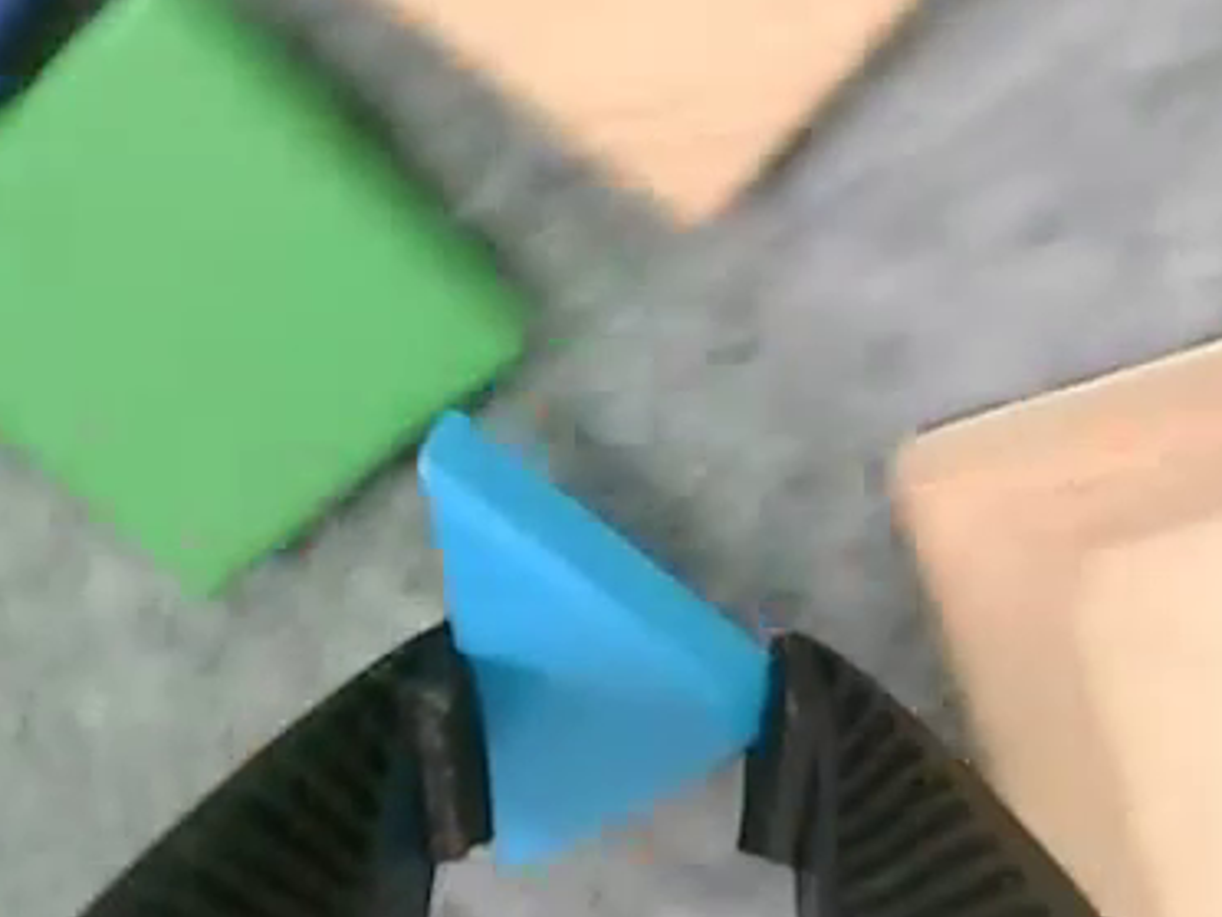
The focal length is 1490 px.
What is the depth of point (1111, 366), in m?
0.12
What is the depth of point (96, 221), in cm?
10.6
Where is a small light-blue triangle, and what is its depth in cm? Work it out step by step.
Position in the image: (569, 606)
Edge pixels: (455, 645), (696, 595)
Span in the image = √((696 - 455)² + (645 - 595)²) = 246 px
Real span ≈ 1.9 cm
Depth = focal length × real span / span in the image = 1490 × 1.9 / 246 = 11.5 cm
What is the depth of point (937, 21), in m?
0.10
